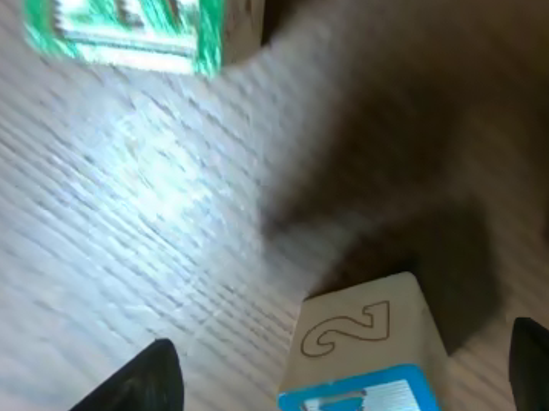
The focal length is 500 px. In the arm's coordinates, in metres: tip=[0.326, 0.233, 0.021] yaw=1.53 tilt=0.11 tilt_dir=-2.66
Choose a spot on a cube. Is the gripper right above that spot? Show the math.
Cube: pixel (367, 361)
Spot straight below the gripper: (328, 370)
Error right in the image ≈ 0.008 m
Error up in the image ≈ 0.002 m
Image right, in the arm's axes = (cos(yaw), sin(yaw)) = (cos(1.53), sin(1.53)) = (0.041, 0.999)
Image up, in the arm's axes = (-sin(yaw), cos(yaw)) = (-0.999, 0.041)
Move = error right × image right + error up × image up = 0.008 × (0.041, 0.999) + 0.002 × (-0.999, 0.041) = (-0.002, 0.008) m
New position = tip + move = (0.326, 0.233) + (-0.002, 0.008) = (0.324, 0.241) m
Distance to move = √((-0.002)² + 0.008²) = 0.008 m
Lined up (within 0.02 m)? 0.008 < 0.02, so yes
